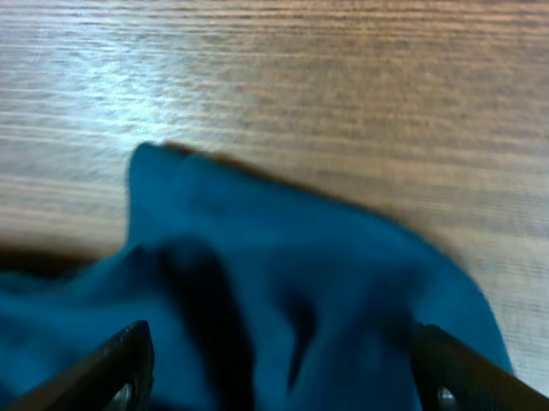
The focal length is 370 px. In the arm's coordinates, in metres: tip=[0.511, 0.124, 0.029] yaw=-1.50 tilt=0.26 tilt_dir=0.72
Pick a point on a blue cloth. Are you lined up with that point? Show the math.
Blue cloth: at (279, 284)
Where the gripper would land: (304, 288)
Gap right in the image ≈ -0.008 m
Gap up in the image ≈ 0.001 m
Image right, in the arm's axes = (cos(yaw), sin(yaw)) = (cos(-1.50), sin(-1.50)) = (0.071, -0.997)
Image up, in the arm's axes = (-sin(yaw), cos(yaw)) = (0.997, 0.071)
Move = gap right × image right + gap up × image up = -0.008 × (0.071, -0.997) + 0.001 × (0.997, 0.071) = (0.000, 0.008) m
Goal = tip + move = (0.511, 0.124) + (0.000, 0.008) = (0.511, 0.132) m
Distance to move = √(0.000² + 0.008²) = 0.008 m
Lined up (within 0.02 m)? 0.008 < 0.02, so yes
